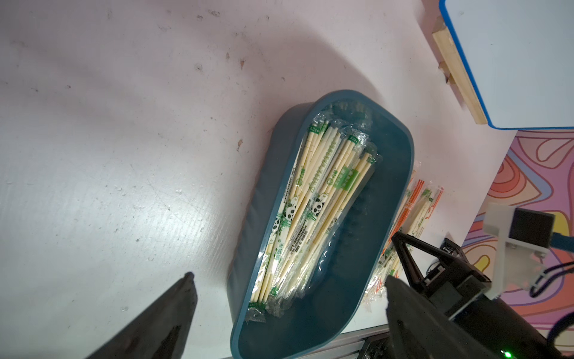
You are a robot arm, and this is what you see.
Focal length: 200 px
[request] What's the 3D distance the spot at 183,246 to the spot at 121,233? Round it. Tell me briefly.
[reply] Just about 0.05 meters.
[request] What's the 3D distance the spot at 314,216 to the spot at 427,145? Round it. Tell me briefly.
[reply] Just about 0.26 meters.
[request] What's the 3D distance the spot at 447,295 to the spot at 212,279? Round it. Tell me briefly.
[reply] Just about 0.25 meters.
[request] Tell me if the spot at 314,216 is nearer to the camera than 0.18 meters.
[reply] No
[request] Tell me the distance between the camera and the spot at 447,295. Round it. Tell me briefly.
[reply] About 0.22 meters from the camera.
[request] When you look at this picture and think about how far things are from the camera, which would you say is nearer, the spot at 279,231 or the spot at 121,233? Tell me briefly.
[reply] Looks like the spot at 121,233.
[request] From the camera's point of view, which is nearer: the spot at 212,279 or the spot at 427,145? Tell me briefly.
[reply] Looks like the spot at 212,279.
[request] What depth does the camera see the spot at 183,246 at? Round it. Tell me briefly.
[reply] 0.18 meters, roughly.
